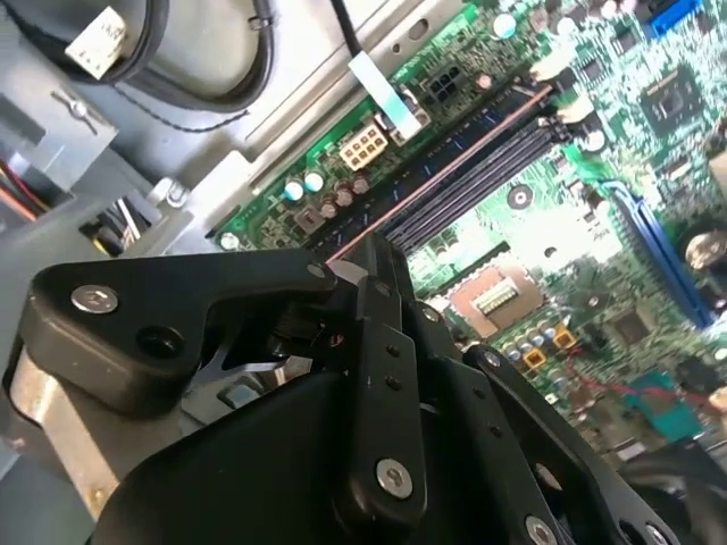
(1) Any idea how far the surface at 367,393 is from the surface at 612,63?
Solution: ~18.4 centimeters
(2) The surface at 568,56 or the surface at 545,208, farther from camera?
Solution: The surface at 545,208
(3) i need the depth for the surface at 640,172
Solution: ~20.6 centimeters
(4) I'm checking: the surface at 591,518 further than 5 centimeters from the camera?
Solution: Yes
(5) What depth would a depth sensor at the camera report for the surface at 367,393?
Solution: ~7.6 centimeters
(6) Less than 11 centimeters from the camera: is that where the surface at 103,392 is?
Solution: Yes
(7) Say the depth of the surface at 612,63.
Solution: ~18.4 centimeters
